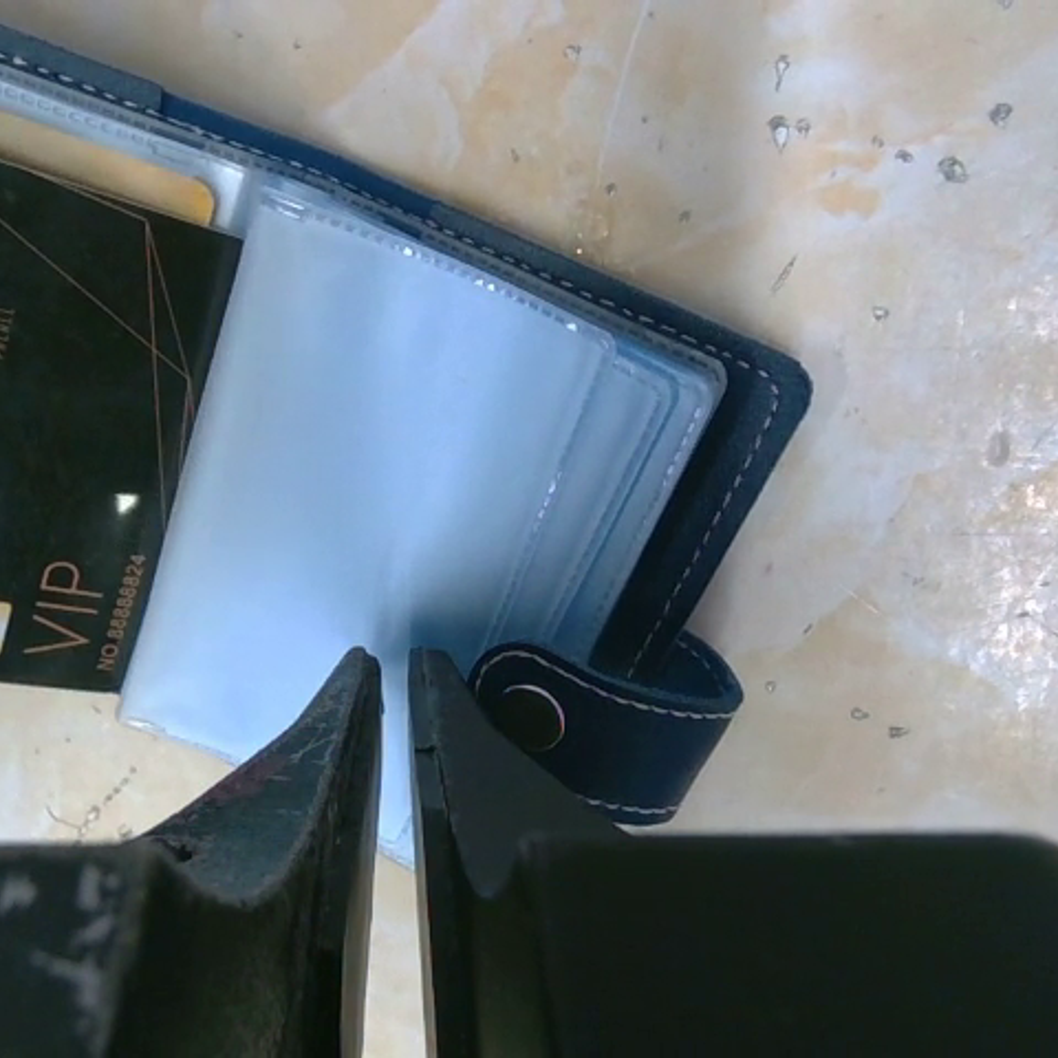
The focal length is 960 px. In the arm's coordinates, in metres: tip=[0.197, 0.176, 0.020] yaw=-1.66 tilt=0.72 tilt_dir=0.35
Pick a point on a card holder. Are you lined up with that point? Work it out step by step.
Card holder: at (640, 695)
Going straight down, the gripper lands at: (399, 666)
Error right in the picture ≈ 0.039 m
Error up in the picture ≈ 0.005 m (measured parallel to the ground, though from here the point appears below the landing spot)
Picture right, in the arm's axes = (cos(yaw), sin(yaw)) = (cos(-1.66), sin(-1.66)) = (-0.089, -0.996)
Picture up, in the arm's axes = (-sin(yaw), cos(yaw)) = (0.996, -0.089)
Move = error right × picture right + error up × picture up = 0.039 × (-0.089, -0.996) + 0.005 × (0.996, -0.089) = (0.002, -0.039) m
New position = tip + move = (0.197, 0.176) + (0.002, -0.039) = (0.199, 0.137) m
Length of the move = √(0.002² + (-0.039)²) = 0.039 m
Lined up (within 0.02 m)? 0.039 ≥ 0.02, so no
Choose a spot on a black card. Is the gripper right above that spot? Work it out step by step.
Black card: at (23, 296)
Going straight down, the gripper lands at: (399, 666)
Error right in the picture ≈ -0.048 m
Error up in the picture ≈ 0.056 m
Picture right, in the arm's axes = (cos(yaw), sin(yaw)) = (cos(-1.66), sin(-1.66)) = (-0.089, -0.996)
Picture up, in the arm's axes = (-sin(yaw), cos(yaw)) = (0.996, -0.089)
Move = error right × picture right + error up × picture up = -0.048 × (-0.089, -0.996) + 0.056 × (0.996, -0.089) = (0.060, 0.043) m
New position = tip + move = (0.197, 0.176) + (0.060, 0.043) = (0.257, 0.219) m
Length of the move = √(0.060² + 0.043²) = 0.074 m
Lined up (within 0.02 m)? 0.074 ≥ 0.02, so no
